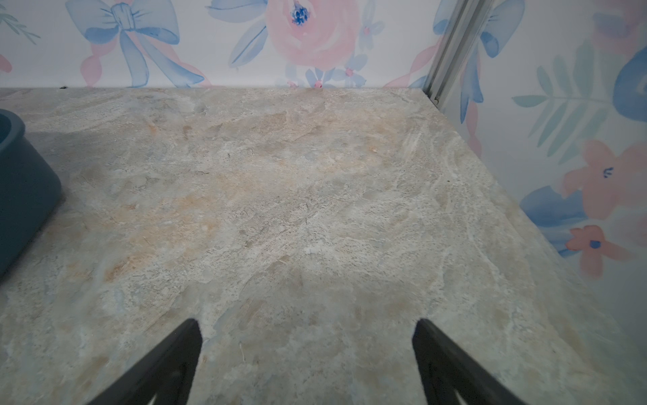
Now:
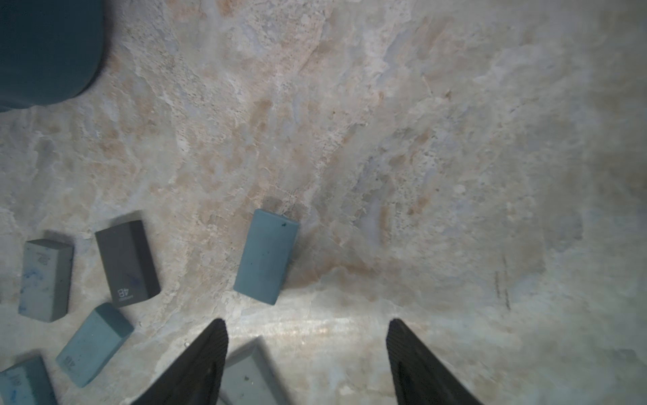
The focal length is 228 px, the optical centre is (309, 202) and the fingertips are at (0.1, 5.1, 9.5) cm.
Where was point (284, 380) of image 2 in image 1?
out of view
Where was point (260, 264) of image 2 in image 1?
out of view
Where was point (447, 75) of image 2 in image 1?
[258, 344]
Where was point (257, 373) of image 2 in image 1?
out of view
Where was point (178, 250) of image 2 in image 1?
out of view
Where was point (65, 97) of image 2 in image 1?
out of view
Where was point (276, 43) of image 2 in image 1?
[136, 305]
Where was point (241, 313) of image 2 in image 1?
out of view
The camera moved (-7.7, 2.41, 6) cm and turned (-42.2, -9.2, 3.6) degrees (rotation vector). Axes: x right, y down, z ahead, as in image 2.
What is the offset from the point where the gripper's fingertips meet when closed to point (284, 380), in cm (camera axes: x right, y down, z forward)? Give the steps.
In image 1: out of view, so can't triangulate
Depth: about 13.5 cm
Right of the camera: about -1.4 cm
Down from the camera: about 9.9 cm
Offset = (right, down, depth) - fingertips = (-1.4, 9.9, 13.5) - (0.1, 5.1, 9.5) = (-1.5, 4.8, 4.0) cm
Would closing now pinch that exact spot? no
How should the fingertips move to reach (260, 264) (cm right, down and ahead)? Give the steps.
In image 1: out of view, so can't triangulate
Depth: about 12.3 cm
Right of the camera: about -2.6 cm
Down from the camera: about 3.1 cm
Offset = (right, down, depth) - fingertips = (-2.6, 3.1, 12.3) - (0.1, 5.1, 9.5) = (-2.7, -2.0, 2.8) cm
Would closing now pinch that exact spot? no
